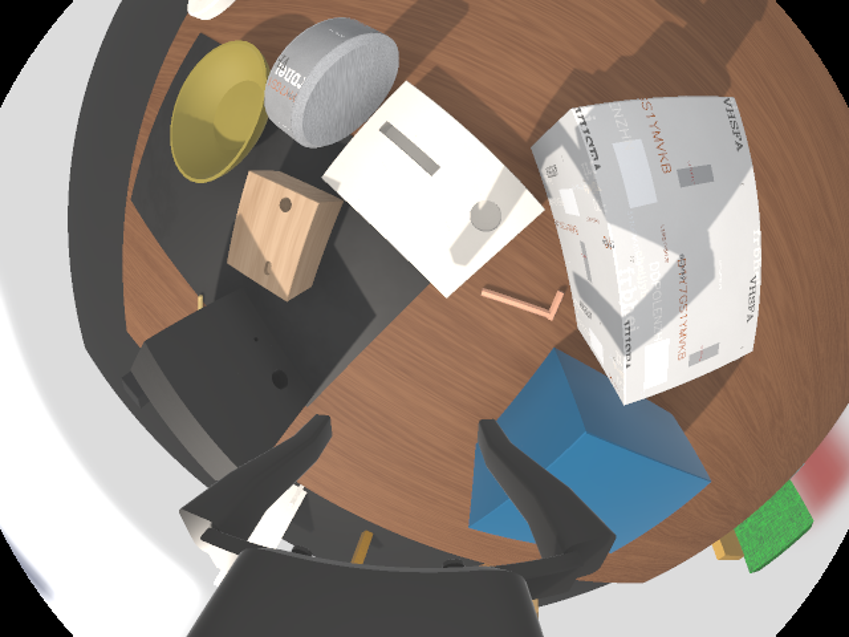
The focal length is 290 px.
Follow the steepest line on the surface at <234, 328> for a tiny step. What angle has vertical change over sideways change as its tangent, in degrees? 90°
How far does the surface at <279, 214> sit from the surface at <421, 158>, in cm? 10cm
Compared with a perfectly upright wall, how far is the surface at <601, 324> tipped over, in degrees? 0°
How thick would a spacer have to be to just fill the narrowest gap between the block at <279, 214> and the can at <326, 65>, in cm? 3cm
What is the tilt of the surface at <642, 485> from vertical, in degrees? 90°
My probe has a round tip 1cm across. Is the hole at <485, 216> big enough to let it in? Yes
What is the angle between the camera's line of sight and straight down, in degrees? 25°
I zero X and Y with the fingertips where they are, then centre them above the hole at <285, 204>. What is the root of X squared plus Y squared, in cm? 15cm
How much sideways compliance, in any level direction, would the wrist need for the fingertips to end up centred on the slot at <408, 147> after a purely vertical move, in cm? 15cm
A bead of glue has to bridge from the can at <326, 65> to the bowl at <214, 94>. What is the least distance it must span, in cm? 3cm
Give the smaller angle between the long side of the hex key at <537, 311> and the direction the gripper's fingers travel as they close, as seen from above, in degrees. 14°
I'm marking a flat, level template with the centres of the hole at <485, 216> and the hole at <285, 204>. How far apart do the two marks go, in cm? 13cm
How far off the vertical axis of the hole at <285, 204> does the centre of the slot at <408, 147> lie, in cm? 9cm
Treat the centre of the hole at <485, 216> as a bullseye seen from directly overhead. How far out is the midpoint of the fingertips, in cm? 11cm
